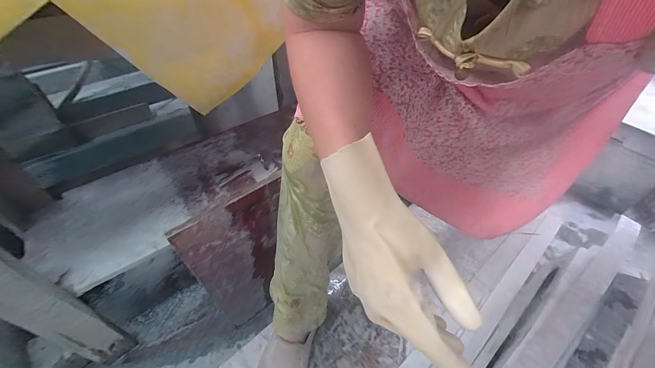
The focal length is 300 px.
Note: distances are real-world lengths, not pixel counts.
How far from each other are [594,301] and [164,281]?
99.5 centimetres

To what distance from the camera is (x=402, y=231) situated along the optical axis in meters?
0.206

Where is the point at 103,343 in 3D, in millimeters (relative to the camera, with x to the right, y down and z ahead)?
(-512, 364, 676)

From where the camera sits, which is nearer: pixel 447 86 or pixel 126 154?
pixel 447 86

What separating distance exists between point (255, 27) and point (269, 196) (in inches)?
12.26

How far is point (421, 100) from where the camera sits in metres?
0.363

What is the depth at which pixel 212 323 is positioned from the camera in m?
0.780

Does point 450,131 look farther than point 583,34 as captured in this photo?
Yes

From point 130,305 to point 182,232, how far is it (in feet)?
1.597

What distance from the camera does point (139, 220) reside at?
26.23 inches

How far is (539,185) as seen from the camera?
16.72 inches

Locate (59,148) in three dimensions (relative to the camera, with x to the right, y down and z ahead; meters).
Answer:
(-0.838, -0.111, 0.925)

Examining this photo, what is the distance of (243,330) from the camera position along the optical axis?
776mm

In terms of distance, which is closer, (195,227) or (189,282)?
(195,227)

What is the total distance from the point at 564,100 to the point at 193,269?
64.4cm

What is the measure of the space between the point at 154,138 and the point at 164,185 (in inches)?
17.29

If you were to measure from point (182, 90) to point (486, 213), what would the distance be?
0.481 m

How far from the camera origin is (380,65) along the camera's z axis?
0.324m

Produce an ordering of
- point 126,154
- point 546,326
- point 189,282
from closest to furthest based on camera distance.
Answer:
point 546,326, point 189,282, point 126,154

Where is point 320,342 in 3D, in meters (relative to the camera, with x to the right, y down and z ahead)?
(-0.013, 0.291, 0.544)

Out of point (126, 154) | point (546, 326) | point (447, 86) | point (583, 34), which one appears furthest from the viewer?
point (126, 154)

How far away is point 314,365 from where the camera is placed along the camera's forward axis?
520mm

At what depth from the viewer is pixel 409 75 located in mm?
333
